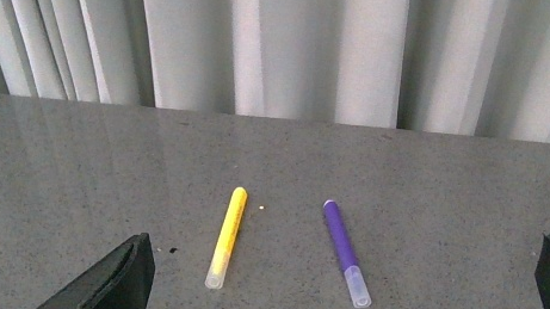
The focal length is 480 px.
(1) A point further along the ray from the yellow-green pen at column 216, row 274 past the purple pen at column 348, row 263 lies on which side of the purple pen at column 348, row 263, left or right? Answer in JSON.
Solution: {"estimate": "right"}
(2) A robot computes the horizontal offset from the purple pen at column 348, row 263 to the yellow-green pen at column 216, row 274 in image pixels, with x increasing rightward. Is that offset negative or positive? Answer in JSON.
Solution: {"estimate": "negative"}
